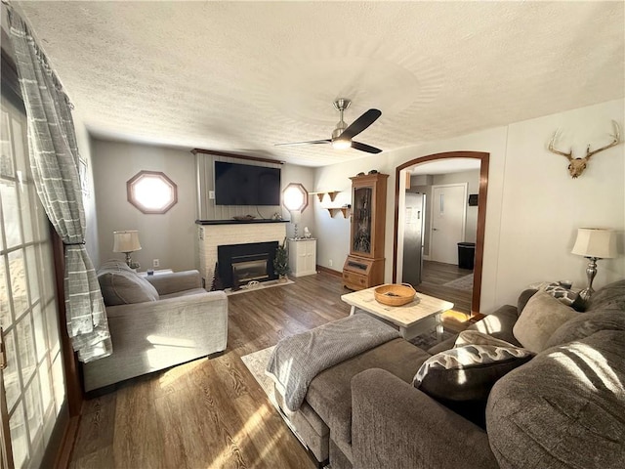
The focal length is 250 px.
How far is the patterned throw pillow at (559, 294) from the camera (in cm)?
194.9
